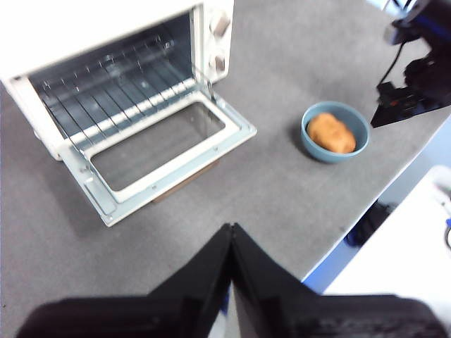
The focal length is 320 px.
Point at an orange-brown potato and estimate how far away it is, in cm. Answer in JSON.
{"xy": [328, 132], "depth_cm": 55.5}
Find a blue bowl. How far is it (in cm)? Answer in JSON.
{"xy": [345, 113], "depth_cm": 59.3}
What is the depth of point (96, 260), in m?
0.466
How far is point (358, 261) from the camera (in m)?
0.496
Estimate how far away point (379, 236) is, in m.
0.519
